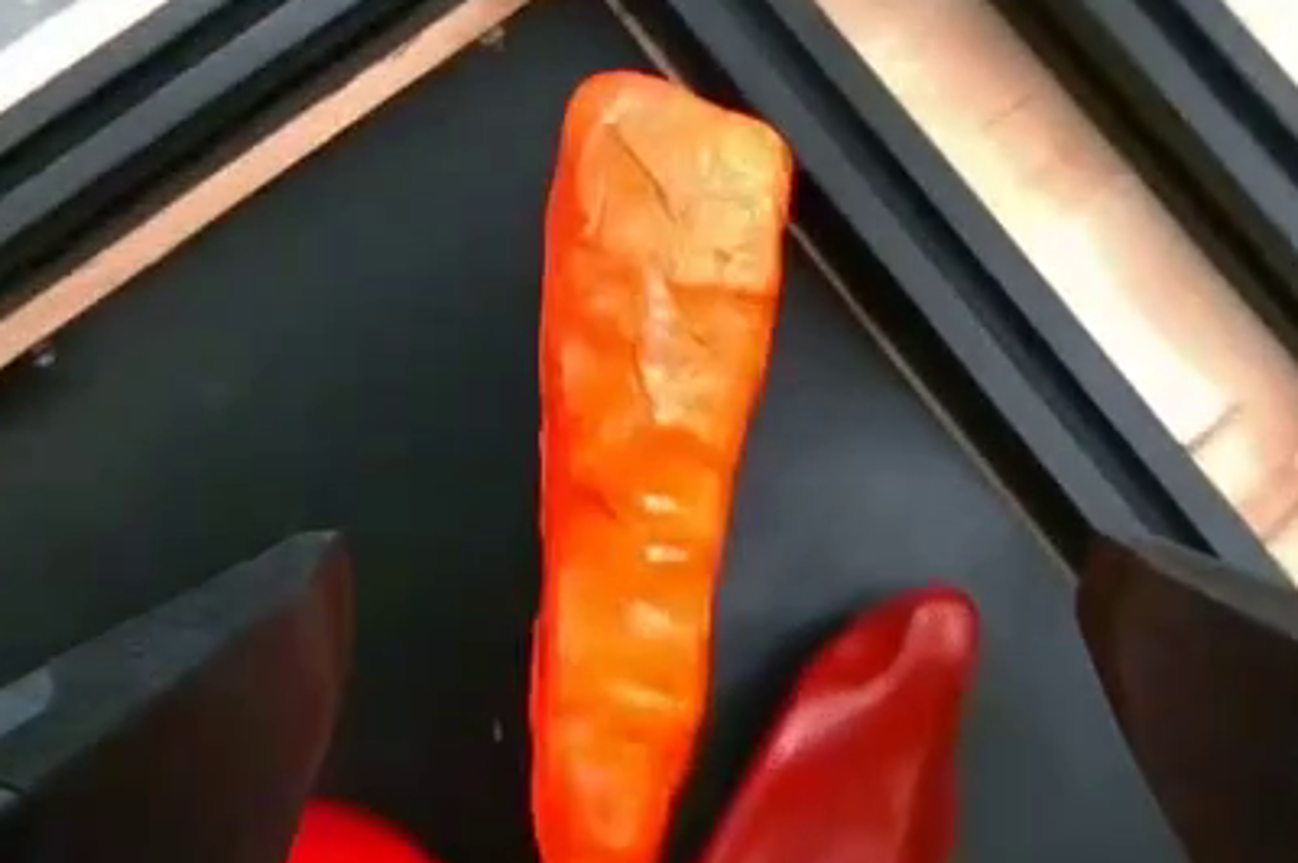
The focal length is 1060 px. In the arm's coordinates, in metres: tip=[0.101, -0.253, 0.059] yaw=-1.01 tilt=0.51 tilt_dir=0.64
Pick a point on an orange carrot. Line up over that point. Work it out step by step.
Orange carrot: at (634, 523)
Going straight down, the gripper lands at: (725, 569)
Gap right in the image ≈ -0.012 m
Gap up in the image ≈ 0.005 m
Image right, in the arm's axes = (cos(yaw), sin(yaw)) = (cos(-1.01), sin(-1.01)) = (0.532, -0.847)
Image up, in the arm's axes = (-sin(yaw), cos(yaw)) = (0.847, 0.532)
Move = gap right × image right + gap up × image up = -0.012 × (0.532, -0.847) + 0.005 × (0.847, 0.532) = (-0.002, 0.013) m
Target = tip + move = (0.101, -0.253) + (-0.002, 0.013) = (0.099, -0.240) m
Distance to move = √((-0.002)² + 0.013²) = 0.013 m
Already lined up (within 0.02 m)? 0.013 < 0.02, so yes
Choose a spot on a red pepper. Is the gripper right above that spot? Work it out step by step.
Red pepper: at (829, 751)
Going straight down, the gripper lands at: (725, 569)
Gap right in the image ≈ 0.016 m
Gap up in the image ≈ -0.028 m
Image right, in the arm's axes = (cos(yaw), sin(yaw)) = (cos(-1.01), sin(-1.01)) = (0.532, -0.847)
Image up, in the arm's axes = (-sin(yaw), cos(yaw)) = (0.847, 0.532)
Move = gap right × image right + gap up × image up = 0.016 × (0.532, -0.847) + (-0.028) × (0.847, 0.532) = (-0.015, -0.028) m
Target = tip + move = (0.101, -0.253) + (-0.015, -0.028) = (0.086, -0.281) m
Distance to move = √((-0.015)² + (-0.028)²) = 0.032 m
Lined up (within 0.02 m)? 0.032 ≥ 0.02, so no
